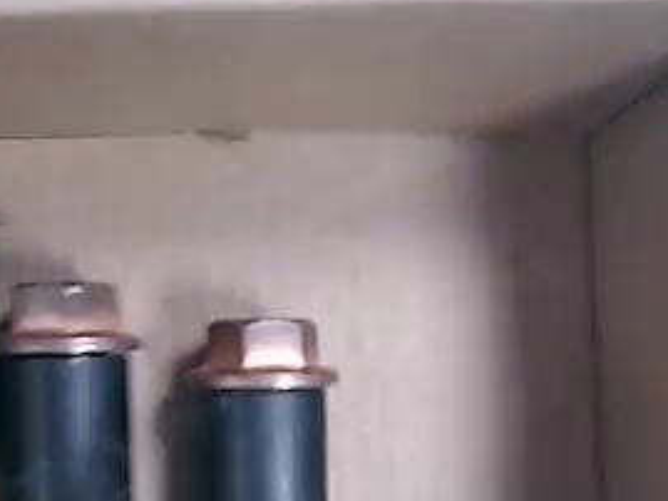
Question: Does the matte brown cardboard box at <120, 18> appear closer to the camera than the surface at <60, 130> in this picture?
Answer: Yes.

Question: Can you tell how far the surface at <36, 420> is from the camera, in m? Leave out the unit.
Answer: 0.145

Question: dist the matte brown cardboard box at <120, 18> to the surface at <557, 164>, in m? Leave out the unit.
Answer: 0.079

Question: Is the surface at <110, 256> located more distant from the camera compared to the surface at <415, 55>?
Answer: Yes.

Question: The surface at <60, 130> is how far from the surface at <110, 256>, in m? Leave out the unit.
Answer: 0.020

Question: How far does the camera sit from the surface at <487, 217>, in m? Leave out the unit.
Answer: 0.173

